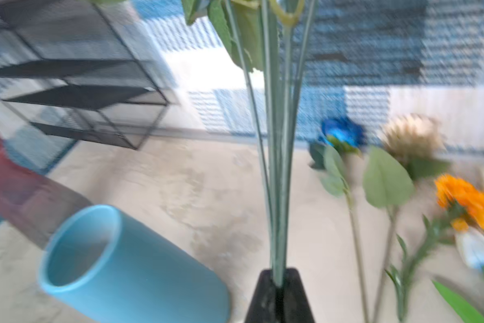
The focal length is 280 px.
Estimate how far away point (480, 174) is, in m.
0.403
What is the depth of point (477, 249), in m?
0.313
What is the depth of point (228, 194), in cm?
50.7
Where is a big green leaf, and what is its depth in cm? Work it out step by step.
Position in the image: (387, 183)
Endpoints: (363, 177), (409, 177)
Span in the image = 409 - 363 = 46 px
Real span ≈ 6.9 cm
Distance from the camera = focal length * real span / span in the image = 280 * 6.9 / 46 = 42.0 cm
